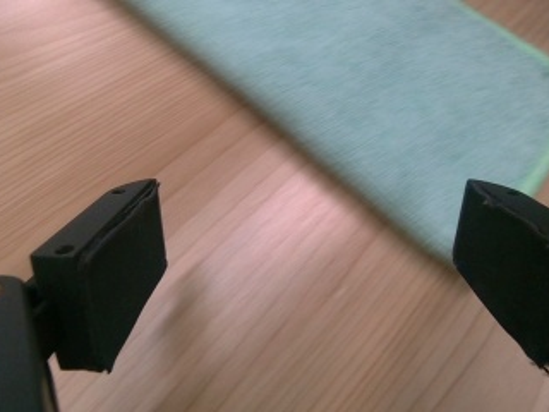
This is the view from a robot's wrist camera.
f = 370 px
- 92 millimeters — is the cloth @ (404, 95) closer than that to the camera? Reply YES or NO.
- NO
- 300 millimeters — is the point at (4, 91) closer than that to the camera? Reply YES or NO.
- YES
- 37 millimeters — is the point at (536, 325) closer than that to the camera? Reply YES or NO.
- NO
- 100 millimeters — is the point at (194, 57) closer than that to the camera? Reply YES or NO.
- NO
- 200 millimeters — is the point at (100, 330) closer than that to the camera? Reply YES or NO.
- YES
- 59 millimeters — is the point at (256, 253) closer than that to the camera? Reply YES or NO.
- NO
